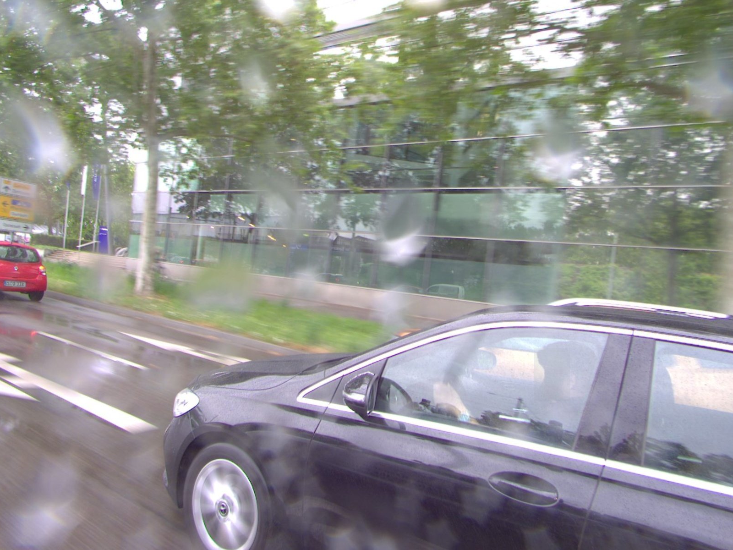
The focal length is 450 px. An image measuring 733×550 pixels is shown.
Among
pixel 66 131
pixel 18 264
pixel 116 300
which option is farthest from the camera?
pixel 66 131

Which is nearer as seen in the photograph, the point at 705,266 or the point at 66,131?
the point at 705,266

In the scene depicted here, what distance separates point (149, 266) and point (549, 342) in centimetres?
1511

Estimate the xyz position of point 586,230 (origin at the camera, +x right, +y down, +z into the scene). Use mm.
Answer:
(7842, -1515, 16356)

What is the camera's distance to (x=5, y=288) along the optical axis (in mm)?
10963

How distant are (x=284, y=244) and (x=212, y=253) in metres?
13.4

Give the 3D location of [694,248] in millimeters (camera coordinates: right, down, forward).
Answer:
(10494, -807, 14681)

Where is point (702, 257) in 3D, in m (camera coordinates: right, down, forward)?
(10.65, -0.51, 14.55)

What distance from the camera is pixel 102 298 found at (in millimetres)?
13097

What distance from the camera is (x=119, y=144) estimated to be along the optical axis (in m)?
18.0

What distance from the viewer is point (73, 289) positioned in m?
14.3

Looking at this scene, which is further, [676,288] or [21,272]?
[676,288]

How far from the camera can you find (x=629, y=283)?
15544mm

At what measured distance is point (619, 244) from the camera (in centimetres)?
1577

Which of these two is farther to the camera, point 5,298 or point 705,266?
point 705,266

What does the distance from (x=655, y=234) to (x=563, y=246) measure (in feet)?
9.32

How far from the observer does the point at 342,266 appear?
3043 inches

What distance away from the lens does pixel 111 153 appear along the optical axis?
65.7 feet

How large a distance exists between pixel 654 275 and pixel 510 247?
1171cm

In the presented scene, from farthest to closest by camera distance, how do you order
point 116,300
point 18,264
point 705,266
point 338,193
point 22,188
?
1. point 338,193
2. point 22,188
3. point 705,266
4. point 116,300
5. point 18,264

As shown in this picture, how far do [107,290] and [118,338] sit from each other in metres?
7.32

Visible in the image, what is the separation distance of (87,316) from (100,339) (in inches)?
129

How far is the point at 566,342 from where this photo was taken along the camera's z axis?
1.69 metres
